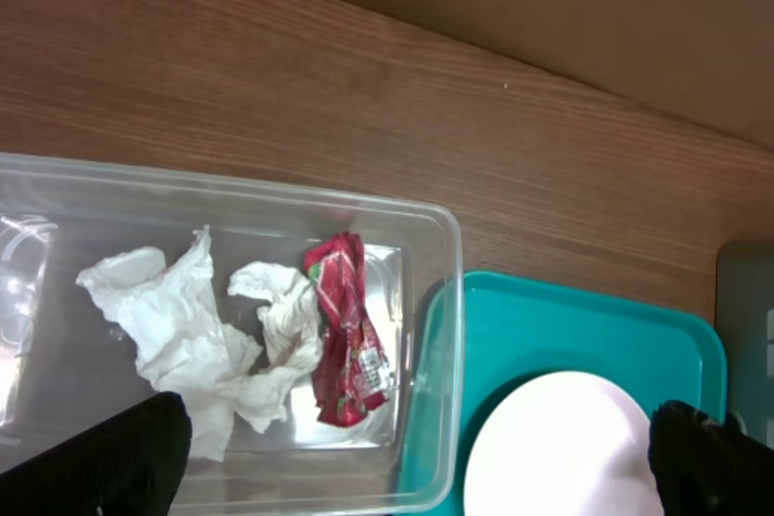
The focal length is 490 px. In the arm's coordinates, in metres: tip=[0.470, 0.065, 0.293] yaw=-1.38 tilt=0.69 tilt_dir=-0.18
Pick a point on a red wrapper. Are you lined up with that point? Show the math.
Red wrapper: pixel (343, 330)
Where the gripper would land if it went straight down: (317, 358)
Gap right in the image ≈ 0.018 m
Gap up in the image ≈ 0.019 m
Image right, in the arm's axes = (cos(yaw), sin(yaw)) = (cos(-1.38), sin(-1.38)) = (0.190, -0.982)
Image up, in the arm's axes = (-sin(yaw), cos(yaw)) = (0.982, 0.190)
Move = gap right × image right + gap up × image up = 0.018 × (0.190, -0.982) + 0.019 × (0.982, 0.190) = (0.022, -0.014) m
New position = tip + move = (0.470, 0.065) + (0.022, -0.014) = (0.492, 0.051) m
Length of the move = √(0.022² + (-0.014)²) = 0.026 m
Lined up (within 0.02 m)? 0.026 ≥ 0.02, so no
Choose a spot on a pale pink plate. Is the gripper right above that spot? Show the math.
Pale pink plate: pixel (555, 449)
Where the gripper would land if it went straight down: (317, 358)
Gap right in the image ≈ 0.207 m
Gap up in the image ≈ -0.080 m
Image right, in the arm's axes = (cos(yaw), sin(yaw)) = (cos(-1.38), sin(-1.38)) = (0.190, -0.982)
Image up, in the arm's axes = (-sin(yaw), cos(yaw)) = (0.982, 0.190)
Move = gap right × image right + gap up × image up = 0.207 × (0.190, -0.982) + (-0.080) × (0.982, 0.190) = (-0.039, -0.218) m
New position = tip + move = (0.470, 0.065) + (-0.039, -0.218) = (0.431, -0.153) m
Length of the move = √((-0.039)² + (-0.218)²) = 0.221 m
Lined up (within 0.02 m)? 0.221 ≥ 0.02, so no
